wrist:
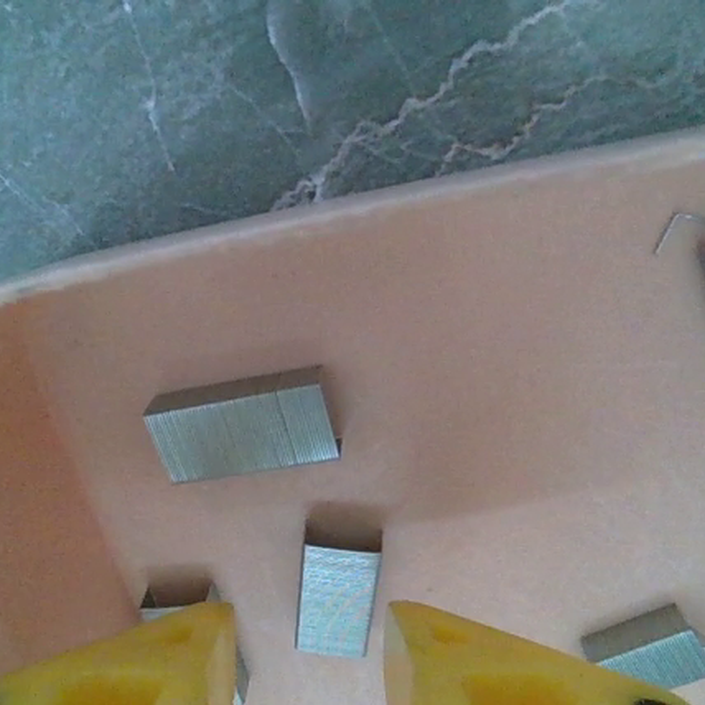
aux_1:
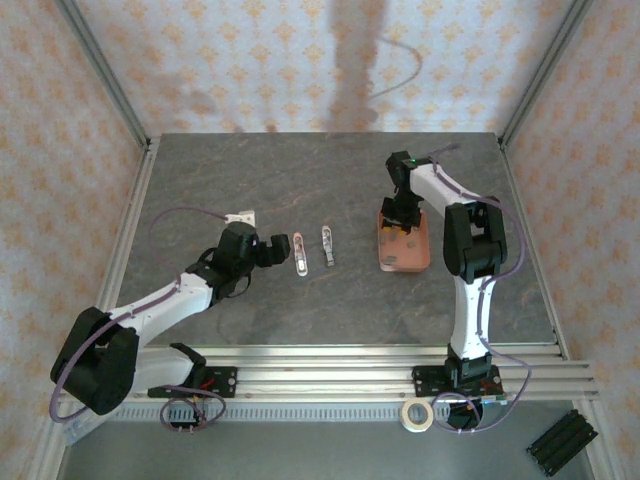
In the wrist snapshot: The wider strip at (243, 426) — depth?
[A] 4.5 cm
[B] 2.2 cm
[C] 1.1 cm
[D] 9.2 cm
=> D
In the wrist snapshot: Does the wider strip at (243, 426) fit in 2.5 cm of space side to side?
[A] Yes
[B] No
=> A
